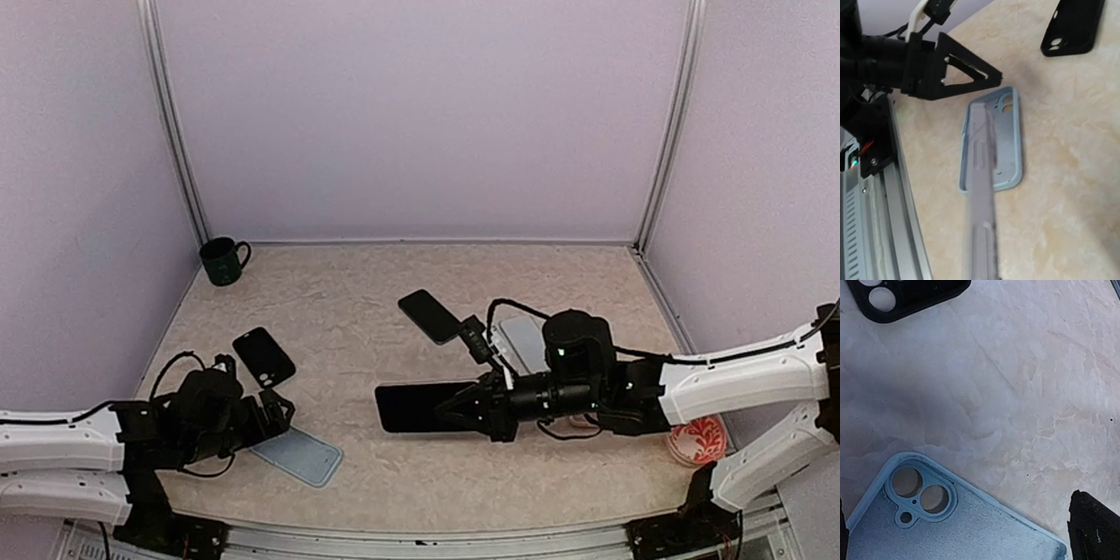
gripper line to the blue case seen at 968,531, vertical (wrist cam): 53 millimetres down
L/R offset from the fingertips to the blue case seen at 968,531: 7 millimetres right
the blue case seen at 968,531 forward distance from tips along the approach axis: 23 millimetres
